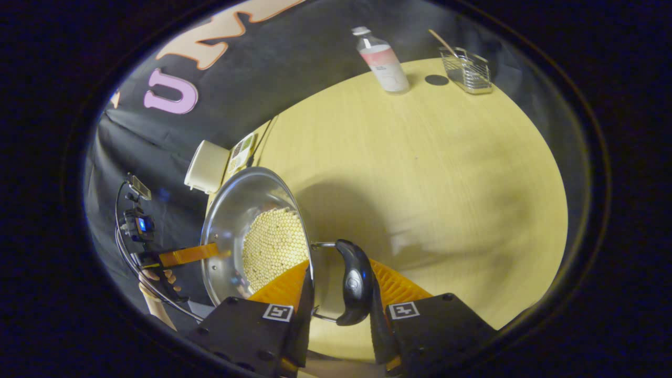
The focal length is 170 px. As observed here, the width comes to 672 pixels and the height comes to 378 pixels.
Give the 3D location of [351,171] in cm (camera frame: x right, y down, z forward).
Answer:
(2.4, -4.0, 26.8)

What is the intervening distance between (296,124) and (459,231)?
44.6 centimetres

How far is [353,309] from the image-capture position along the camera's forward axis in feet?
0.27

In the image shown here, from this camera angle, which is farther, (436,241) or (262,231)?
(262,231)

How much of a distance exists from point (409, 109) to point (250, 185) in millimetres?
298

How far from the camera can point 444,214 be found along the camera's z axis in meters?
0.17

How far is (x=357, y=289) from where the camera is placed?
0.293ft

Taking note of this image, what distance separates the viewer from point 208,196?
742mm

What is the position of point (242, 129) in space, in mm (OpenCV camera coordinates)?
(-364, -278, 535)

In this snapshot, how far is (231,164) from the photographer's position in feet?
1.81

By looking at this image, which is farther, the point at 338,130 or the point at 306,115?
the point at 306,115

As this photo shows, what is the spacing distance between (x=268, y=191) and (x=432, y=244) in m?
0.23

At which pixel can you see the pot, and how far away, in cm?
[236,210], 24.7 cm

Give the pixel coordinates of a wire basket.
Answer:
(467, 71)

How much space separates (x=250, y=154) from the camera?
49.6 centimetres

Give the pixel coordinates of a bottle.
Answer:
[383,60]

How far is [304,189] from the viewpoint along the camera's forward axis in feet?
1.02

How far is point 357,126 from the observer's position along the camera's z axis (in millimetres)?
296

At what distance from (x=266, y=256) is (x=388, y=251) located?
0.17 meters

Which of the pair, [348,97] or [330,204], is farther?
[348,97]
